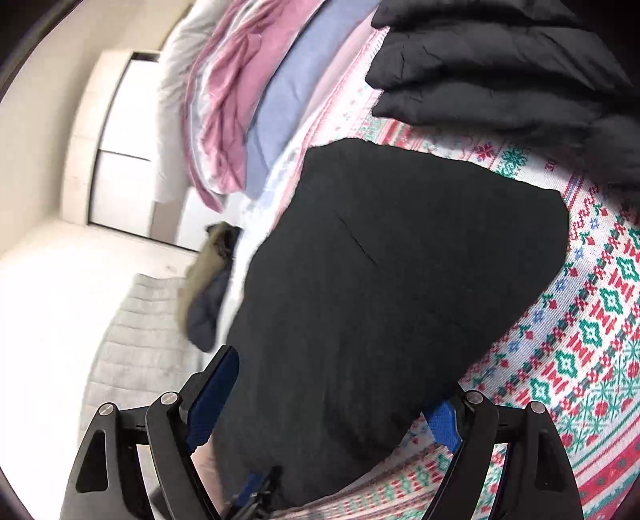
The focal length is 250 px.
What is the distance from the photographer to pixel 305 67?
1.343 ft

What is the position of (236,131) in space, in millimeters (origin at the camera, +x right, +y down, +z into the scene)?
(-207, -362, 500)

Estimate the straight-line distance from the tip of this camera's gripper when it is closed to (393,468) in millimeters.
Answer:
120

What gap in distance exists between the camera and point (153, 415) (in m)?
0.059

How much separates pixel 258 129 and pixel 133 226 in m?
2.058

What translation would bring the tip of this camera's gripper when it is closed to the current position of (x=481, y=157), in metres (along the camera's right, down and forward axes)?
(0.113, -0.124, 0.005)

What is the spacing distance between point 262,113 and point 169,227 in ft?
6.233

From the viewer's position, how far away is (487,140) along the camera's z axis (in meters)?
0.128

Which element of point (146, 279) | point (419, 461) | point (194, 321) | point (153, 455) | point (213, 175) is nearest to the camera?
point (153, 455)

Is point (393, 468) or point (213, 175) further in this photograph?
point (213, 175)

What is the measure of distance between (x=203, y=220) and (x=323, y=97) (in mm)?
1874

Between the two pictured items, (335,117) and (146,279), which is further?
(146,279)

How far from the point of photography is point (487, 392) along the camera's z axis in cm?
10.5

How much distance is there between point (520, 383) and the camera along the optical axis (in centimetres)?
8.9

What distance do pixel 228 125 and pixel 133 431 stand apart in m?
0.624

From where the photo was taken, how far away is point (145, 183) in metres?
1.652

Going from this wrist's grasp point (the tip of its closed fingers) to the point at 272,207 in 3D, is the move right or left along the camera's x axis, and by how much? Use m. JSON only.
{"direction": "left", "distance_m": 0.119}

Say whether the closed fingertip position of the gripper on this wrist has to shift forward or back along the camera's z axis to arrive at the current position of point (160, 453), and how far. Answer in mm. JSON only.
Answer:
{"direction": "back", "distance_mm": 85}

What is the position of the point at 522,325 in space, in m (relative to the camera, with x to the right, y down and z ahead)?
(0.107, 0.024, 0.098)

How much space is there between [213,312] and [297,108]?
78.8 cm

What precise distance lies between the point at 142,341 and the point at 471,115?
1487mm

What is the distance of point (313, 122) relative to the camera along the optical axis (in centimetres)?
46.6

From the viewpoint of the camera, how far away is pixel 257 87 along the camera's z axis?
1.426 feet

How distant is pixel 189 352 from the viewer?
1.113 m

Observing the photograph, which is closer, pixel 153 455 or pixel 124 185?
pixel 153 455

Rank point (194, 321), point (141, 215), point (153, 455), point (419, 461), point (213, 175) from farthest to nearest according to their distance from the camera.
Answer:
1. point (141, 215)
2. point (194, 321)
3. point (213, 175)
4. point (419, 461)
5. point (153, 455)

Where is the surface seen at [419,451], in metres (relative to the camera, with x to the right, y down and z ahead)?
(0.067, 0.117, 0.130)
